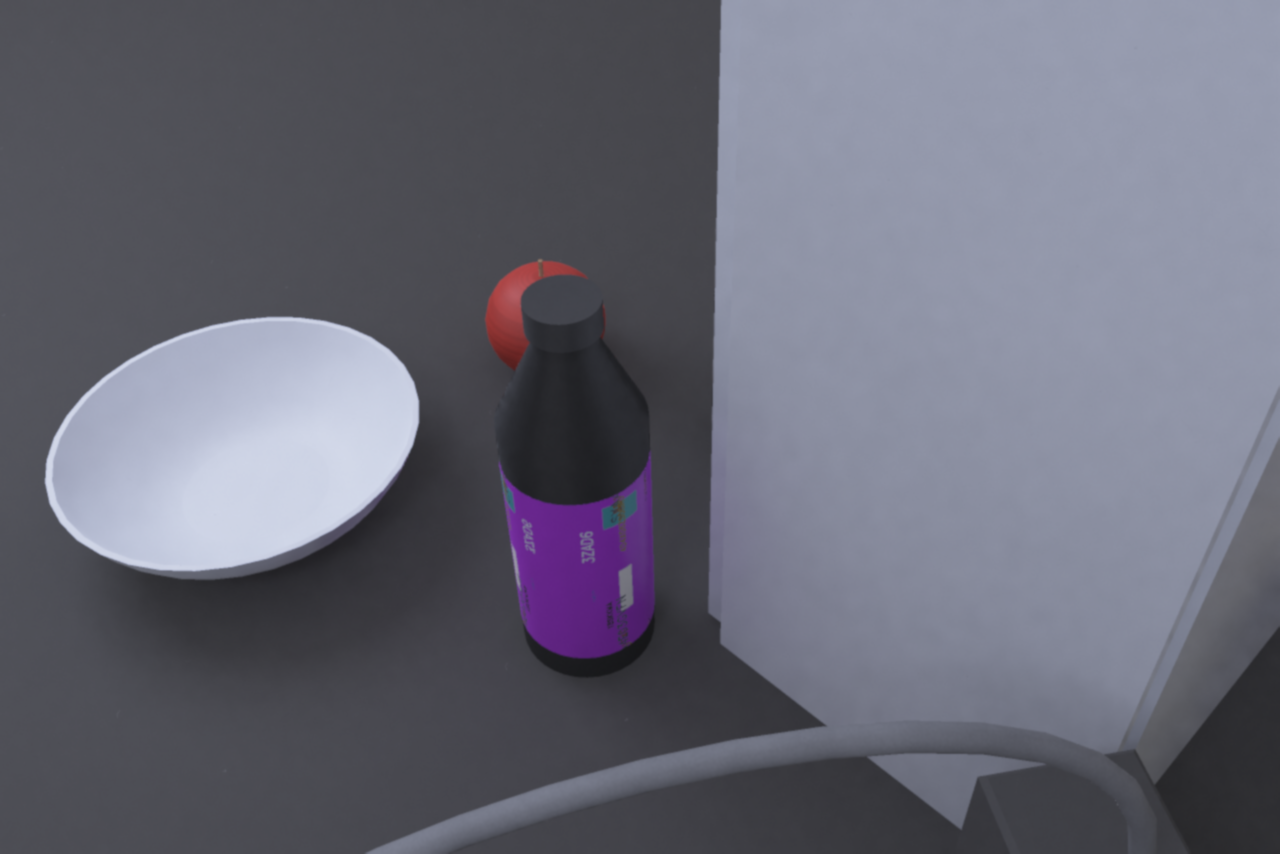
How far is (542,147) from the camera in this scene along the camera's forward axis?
89.2 cm

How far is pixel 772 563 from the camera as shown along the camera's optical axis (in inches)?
19.71

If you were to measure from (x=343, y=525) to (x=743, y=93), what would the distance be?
0.975 feet

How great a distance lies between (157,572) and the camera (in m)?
0.556

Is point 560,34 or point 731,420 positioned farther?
point 560,34

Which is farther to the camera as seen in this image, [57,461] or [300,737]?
[57,461]

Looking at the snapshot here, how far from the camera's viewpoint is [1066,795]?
364mm

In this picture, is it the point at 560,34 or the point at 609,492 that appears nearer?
the point at 609,492

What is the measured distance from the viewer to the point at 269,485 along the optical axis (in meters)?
0.645

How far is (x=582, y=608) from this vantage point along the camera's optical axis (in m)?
0.522

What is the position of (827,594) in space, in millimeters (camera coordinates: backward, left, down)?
(-483, -74, 66)

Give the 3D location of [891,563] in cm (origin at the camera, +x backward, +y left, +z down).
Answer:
(-44.2, -9.0, 4.9)

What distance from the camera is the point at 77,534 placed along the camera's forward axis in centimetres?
56.6

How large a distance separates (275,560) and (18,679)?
0.131m

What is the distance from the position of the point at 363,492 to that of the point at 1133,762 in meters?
0.393

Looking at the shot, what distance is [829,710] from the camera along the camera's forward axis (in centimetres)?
52.7

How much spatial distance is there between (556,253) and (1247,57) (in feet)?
1.861
